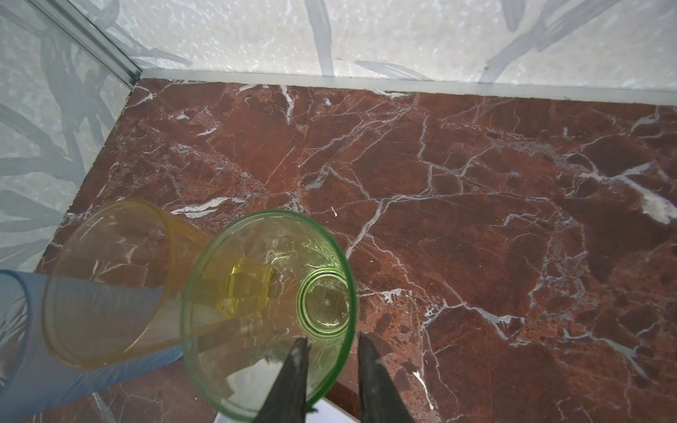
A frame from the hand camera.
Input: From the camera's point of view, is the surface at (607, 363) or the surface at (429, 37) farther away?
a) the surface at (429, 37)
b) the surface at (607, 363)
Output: a)
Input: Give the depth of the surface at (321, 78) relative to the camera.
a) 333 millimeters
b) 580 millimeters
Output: a)
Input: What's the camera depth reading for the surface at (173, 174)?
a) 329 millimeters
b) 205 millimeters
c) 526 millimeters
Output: a)
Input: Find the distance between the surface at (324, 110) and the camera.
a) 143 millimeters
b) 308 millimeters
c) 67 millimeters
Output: b)
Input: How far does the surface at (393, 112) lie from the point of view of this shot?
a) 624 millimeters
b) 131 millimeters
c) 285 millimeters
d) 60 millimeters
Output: c)
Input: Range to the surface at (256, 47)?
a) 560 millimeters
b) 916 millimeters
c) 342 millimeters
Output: c)
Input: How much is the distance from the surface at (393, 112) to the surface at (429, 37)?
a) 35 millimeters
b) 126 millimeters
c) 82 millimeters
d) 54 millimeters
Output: c)
